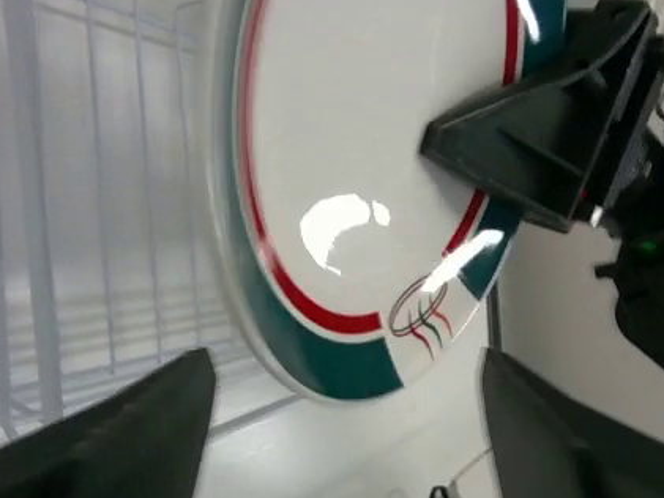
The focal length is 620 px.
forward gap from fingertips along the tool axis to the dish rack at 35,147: 170 mm
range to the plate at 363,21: 172 mm
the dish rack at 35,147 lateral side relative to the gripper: left
